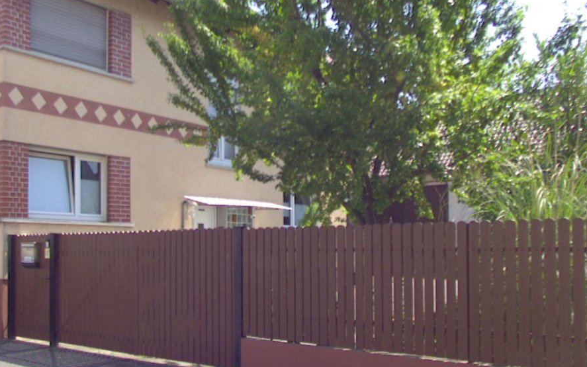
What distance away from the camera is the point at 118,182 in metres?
12.5

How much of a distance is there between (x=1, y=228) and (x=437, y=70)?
7658 millimetres

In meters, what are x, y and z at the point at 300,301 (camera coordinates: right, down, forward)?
(0.07, 1.20, 6.89)

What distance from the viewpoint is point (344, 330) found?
6.62m

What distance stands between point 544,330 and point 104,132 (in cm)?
908

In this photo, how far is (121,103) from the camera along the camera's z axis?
41.8 ft

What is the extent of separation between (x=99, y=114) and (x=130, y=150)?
0.95 m

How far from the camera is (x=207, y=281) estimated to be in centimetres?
778

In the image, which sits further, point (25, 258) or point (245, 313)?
point (25, 258)

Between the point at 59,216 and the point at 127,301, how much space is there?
377cm

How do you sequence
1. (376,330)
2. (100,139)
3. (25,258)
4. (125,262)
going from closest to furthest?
(376,330)
(125,262)
(25,258)
(100,139)

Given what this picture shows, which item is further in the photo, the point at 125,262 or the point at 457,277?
the point at 125,262

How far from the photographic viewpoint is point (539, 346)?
18.1ft

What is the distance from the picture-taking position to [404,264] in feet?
20.6

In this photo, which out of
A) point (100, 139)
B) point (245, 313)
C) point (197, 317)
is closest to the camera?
point (245, 313)

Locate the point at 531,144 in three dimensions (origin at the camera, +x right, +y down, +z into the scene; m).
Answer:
(2.28, -0.35, 6.73)

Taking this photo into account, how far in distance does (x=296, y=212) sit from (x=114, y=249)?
970 cm

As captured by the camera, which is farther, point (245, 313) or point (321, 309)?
point (245, 313)

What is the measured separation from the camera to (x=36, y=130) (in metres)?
11.1

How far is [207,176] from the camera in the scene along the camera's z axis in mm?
14745

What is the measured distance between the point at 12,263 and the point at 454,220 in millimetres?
7279

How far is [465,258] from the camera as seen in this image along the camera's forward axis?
5937 millimetres

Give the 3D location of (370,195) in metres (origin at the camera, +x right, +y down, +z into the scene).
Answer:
(0.83, 0.14, 7.46)
